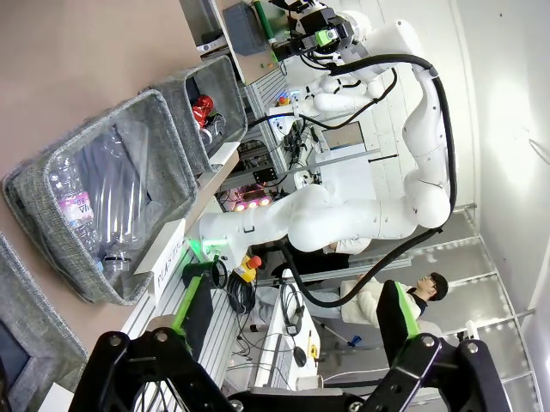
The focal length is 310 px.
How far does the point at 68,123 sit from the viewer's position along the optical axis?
1.312 feet

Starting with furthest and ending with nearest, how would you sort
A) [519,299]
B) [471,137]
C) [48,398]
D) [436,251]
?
[436,251], [471,137], [519,299], [48,398]

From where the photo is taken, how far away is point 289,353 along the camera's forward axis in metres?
1.109

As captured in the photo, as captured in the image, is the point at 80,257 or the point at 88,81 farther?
the point at 88,81

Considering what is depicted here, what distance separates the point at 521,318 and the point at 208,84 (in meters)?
3.601

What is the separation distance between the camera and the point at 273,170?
2.112 meters

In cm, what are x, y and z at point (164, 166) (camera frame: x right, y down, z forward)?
(-20.4, -8.1, 54.9)

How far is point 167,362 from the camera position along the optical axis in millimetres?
84

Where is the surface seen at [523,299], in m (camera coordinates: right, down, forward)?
(2.700, 0.971, 2.504)

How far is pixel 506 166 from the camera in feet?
8.688

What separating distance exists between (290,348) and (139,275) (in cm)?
87.1

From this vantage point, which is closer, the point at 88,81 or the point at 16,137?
the point at 16,137

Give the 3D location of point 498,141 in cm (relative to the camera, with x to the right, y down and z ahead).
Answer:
(241.5, -75.2, 270.7)

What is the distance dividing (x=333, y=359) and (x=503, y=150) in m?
2.769

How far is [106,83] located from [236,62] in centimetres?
128.5

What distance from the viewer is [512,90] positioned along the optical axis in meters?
2.176

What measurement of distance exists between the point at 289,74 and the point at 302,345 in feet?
7.955

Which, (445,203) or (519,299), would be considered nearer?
(445,203)

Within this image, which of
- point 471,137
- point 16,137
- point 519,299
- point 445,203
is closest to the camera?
point 16,137

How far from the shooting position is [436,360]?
8.5 cm

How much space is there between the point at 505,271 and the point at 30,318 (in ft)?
13.327

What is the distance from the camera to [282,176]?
208.6 centimetres

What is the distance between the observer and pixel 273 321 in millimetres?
1064
